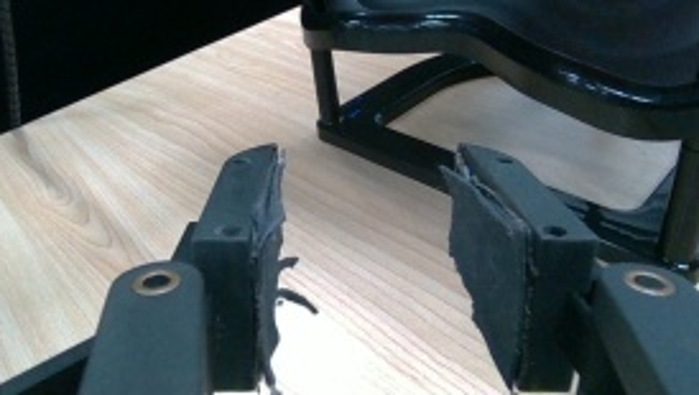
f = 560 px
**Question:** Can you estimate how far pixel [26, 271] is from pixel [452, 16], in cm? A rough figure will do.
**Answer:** 31 centimeters

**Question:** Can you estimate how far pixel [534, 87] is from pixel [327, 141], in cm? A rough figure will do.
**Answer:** 20 centimeters

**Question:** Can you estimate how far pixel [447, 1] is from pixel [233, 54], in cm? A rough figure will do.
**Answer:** 34 centimeters

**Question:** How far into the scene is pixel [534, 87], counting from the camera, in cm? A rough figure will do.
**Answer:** 27 centimeters

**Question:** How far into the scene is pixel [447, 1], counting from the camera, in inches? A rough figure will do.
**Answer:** 13 inches

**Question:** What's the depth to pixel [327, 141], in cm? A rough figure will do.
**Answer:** 43 centimeters

